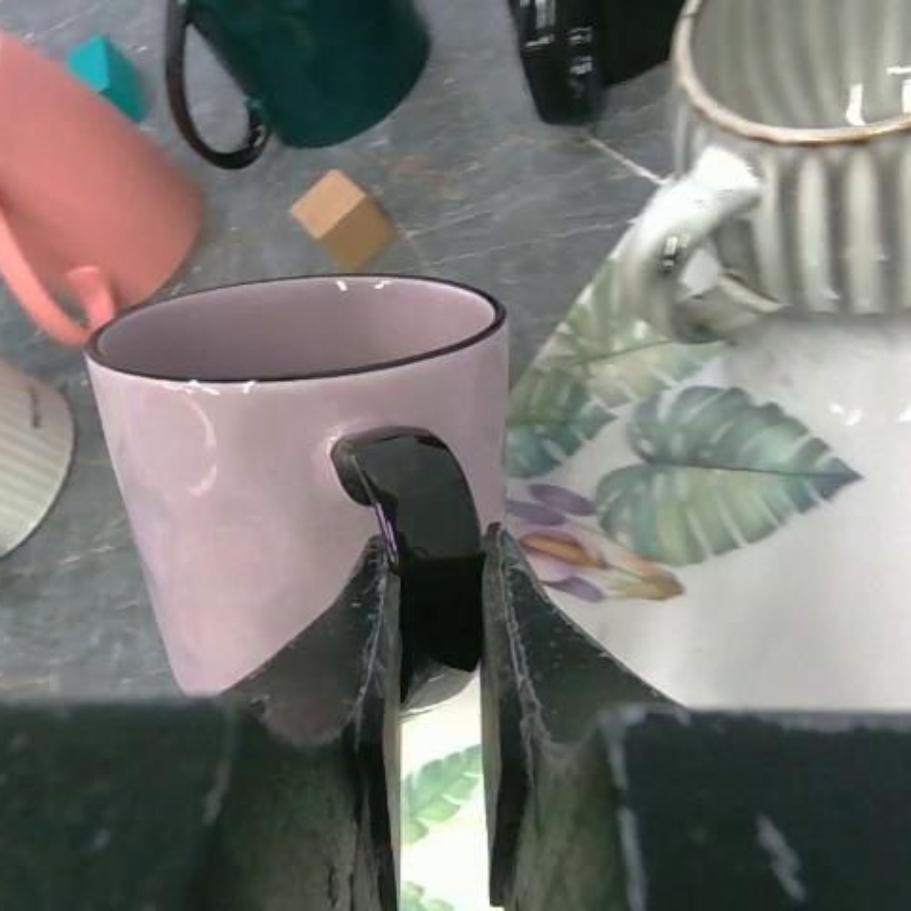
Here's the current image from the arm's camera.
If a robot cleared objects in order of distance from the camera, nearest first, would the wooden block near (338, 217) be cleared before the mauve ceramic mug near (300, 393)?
no
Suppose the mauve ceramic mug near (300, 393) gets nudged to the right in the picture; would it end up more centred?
yes
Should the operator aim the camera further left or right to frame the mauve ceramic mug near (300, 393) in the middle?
left
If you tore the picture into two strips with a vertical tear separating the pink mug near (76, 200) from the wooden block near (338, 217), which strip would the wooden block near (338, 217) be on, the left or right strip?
right
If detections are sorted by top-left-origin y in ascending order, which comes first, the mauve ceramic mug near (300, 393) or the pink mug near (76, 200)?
the pink mug
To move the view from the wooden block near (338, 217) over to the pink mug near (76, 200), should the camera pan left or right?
left
